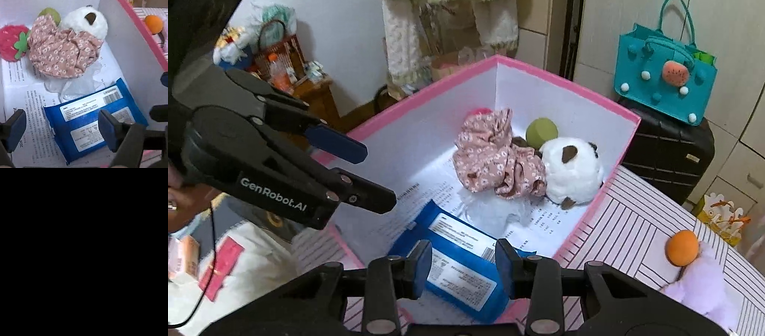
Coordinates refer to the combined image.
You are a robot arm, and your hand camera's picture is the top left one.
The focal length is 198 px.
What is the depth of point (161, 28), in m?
0.384
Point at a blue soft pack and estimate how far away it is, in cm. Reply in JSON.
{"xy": [91, 120], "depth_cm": 26.1}
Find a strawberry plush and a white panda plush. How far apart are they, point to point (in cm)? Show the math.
Strawberry plush: at (12, 43), depth ≈ 31.0 cm
White panda plush: at (86, 23), depth ≈ 30.6 cm
Offset in the image plane ≈ 12.2 cm
Depth offset = 31.0 − 30.6 = 0.4 cm
Straight-line distance = √(offset in the image plane² + depth offset²) = √(12.2² + 0.4²) = 12.2 cm
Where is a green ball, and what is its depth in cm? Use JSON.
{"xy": [50, 15], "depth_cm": 26.4}
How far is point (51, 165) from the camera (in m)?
0.232
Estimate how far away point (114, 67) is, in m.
0.336
